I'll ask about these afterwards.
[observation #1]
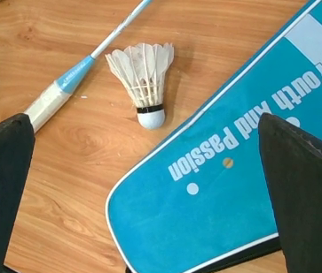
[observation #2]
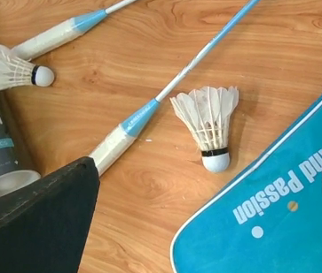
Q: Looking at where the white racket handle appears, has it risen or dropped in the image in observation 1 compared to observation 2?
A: risen
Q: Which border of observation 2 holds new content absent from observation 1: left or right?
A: left
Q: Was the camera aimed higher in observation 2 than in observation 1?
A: yes
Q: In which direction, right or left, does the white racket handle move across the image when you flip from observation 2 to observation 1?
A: left
